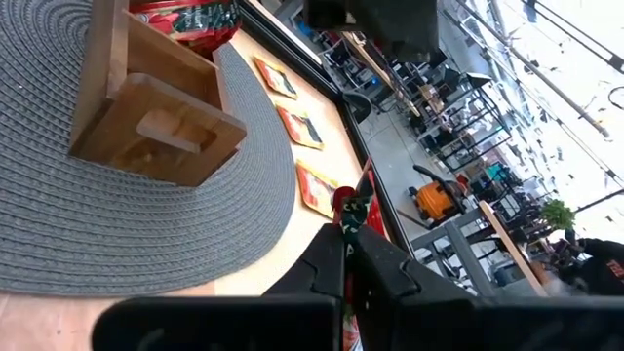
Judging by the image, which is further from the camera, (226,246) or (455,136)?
(455,136)

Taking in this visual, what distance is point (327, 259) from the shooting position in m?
0.073

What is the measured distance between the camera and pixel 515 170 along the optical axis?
3943mm

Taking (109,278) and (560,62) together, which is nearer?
(109,278)

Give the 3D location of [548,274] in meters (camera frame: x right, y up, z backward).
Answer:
(1.552, -0.662, -2.066)

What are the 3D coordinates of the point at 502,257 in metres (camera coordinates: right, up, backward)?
(1.446, -0.640, -2.399)

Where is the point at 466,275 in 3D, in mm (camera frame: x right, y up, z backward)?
(1207, -799, -2481)

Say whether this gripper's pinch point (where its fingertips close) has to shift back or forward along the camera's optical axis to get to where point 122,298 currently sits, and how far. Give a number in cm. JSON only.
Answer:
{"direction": "forward", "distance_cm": 3.9}

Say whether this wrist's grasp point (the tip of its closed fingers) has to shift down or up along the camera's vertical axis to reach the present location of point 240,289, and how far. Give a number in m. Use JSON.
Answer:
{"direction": "down", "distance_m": 0.056}

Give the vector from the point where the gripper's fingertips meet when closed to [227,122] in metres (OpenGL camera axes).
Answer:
(-0.060, 0.048, -0.070)

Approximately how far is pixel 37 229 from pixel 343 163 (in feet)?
1.245

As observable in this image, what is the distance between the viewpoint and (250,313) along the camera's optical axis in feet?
0.113

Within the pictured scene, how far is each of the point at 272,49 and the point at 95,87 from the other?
0.363m

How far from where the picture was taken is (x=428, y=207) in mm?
3470

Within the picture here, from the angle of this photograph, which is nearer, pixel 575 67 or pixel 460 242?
pixel 460 242

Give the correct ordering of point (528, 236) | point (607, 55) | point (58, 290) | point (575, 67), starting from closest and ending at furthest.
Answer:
point (58, 290)
point (528, 236)
point (607, 55)
point (575, 67)

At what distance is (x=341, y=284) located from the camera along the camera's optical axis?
63mm

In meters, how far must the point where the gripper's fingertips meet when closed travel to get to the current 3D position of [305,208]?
0.214

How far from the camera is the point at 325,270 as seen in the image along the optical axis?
0.068m

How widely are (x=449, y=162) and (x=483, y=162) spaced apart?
1.341 feet

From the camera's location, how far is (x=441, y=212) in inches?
134.06

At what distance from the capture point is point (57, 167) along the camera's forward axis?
0.512 feet

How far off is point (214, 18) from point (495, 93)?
15.465ft

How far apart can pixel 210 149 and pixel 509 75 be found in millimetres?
4844

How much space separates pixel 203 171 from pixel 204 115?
45 millimetres

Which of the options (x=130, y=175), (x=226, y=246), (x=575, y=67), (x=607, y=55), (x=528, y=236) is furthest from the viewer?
(x=575, y=67)

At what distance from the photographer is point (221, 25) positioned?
0.234 meters
